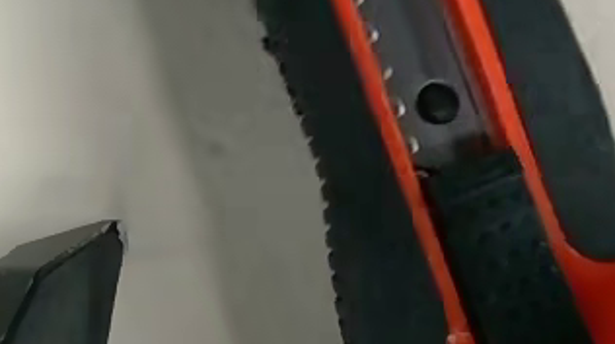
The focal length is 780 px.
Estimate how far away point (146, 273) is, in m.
0.103
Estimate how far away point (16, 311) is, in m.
0.072
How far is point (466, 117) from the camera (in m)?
0.091
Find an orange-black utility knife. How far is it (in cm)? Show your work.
Location: (499, 319)
Edge pixels: (325, 202), (608, 124)
Size in the image = √((608 − 325)² + (202 − 124)²) = 294 px
True size ≈ 3.5 cm
Distance from the camera = focal length × true size / size in the image = 780 × 3.5 / 294 = 9.3 cm
